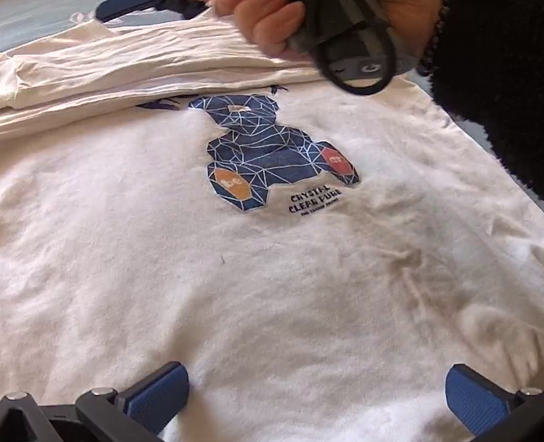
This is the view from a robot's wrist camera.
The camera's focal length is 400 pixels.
Q: Does the surface at (464, 39) lie beyond 36cm of the camera?
A: No
Q: what depth is the surface at (48, 4) at
(in centimeters) Number only.
A: 43.6
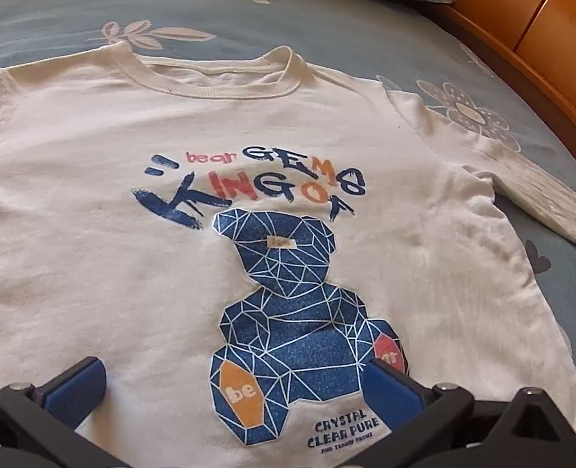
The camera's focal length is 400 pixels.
Q: Does the surface at (309, 146) lie beyond 13cm of the camera?
A: Yes
Q: what depth is the surface at (460, 192) at
(in centimeters) Number only.
A: 31.2
